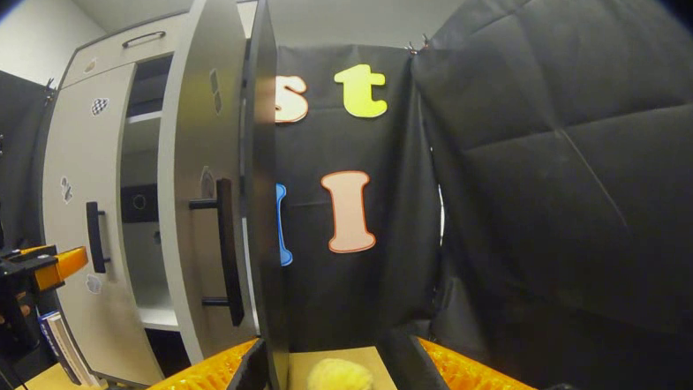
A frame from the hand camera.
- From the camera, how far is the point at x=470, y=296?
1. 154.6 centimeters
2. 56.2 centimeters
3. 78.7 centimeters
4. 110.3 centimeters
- 3
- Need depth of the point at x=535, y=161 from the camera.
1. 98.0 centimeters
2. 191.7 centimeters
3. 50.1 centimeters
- 3
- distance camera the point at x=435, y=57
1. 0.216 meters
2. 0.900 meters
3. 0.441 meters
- 2
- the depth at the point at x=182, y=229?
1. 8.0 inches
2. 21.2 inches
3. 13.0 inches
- 1
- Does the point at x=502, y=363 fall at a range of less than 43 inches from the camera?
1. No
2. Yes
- 2
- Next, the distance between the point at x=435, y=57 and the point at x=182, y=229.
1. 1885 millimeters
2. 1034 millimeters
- 2
